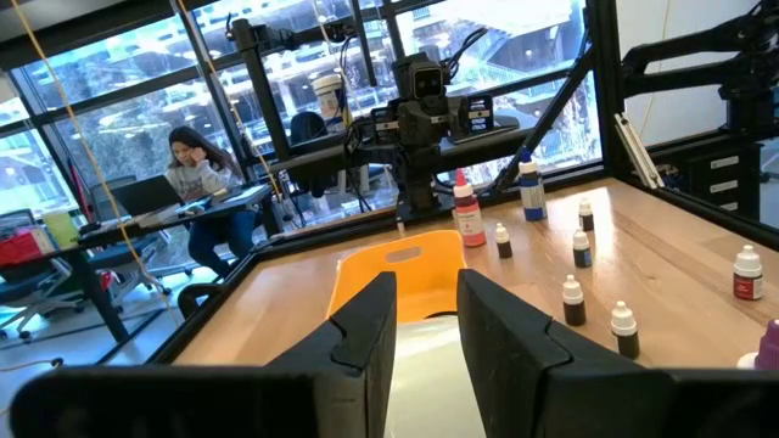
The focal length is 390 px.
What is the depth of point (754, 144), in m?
0.790
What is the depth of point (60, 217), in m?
2.168
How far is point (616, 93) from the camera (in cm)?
74.8
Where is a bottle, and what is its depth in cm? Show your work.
Position in the image: (466, 202)
Edges: (458, 169), (474, 245)
Apparent size = sqrt((474 - 458)^2 + (245 - 169)^2) = 78 px
Physical size: about 13.0 cm
Depth = focal length * physical size / apparent size = 390 * 13.0 / 78 = 65.0 cm
